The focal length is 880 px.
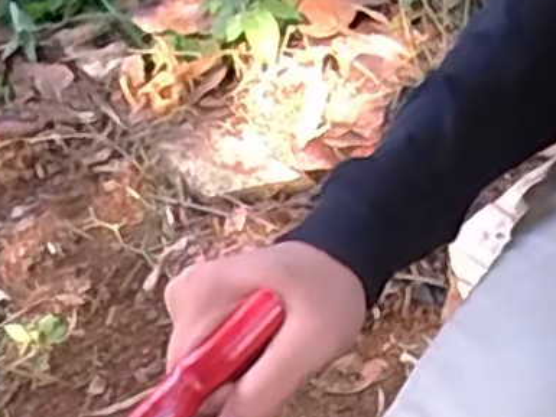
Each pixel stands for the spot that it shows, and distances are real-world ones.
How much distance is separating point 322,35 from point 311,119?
14.2 cm

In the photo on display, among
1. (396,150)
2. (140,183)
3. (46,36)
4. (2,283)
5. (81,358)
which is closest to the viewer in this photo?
(396,150)

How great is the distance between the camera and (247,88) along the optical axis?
1.073m

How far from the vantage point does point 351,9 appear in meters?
1.112

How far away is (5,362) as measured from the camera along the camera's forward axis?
819mm

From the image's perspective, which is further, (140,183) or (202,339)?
(140,183)

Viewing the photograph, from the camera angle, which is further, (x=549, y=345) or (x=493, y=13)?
(x=493, y=13)

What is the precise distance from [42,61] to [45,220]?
0.274m

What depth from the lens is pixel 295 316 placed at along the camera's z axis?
0.371 metres

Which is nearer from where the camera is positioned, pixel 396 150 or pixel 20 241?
pixel 396 150

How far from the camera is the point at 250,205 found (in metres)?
0.937

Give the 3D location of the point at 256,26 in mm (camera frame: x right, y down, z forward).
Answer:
(-28, -222, 1095)

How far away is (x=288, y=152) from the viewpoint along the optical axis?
97.8cm

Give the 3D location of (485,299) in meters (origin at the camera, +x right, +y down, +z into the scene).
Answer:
(0.088, 0.039, 0.383)

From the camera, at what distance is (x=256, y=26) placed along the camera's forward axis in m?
1.095

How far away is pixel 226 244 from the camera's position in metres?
0.917

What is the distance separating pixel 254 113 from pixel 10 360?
1.365 ft

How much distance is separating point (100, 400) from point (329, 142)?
1.239 feet

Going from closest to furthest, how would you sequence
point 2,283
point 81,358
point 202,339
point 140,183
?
point 202,339 → point 81,358 → point 2,283 → point 140,183

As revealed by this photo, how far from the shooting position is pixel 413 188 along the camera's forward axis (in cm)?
43.4

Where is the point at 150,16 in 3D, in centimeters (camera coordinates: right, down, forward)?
(-17.3, -26.1, 120.3)

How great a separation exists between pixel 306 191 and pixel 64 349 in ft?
0.986

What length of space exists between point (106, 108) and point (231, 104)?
17.4cm
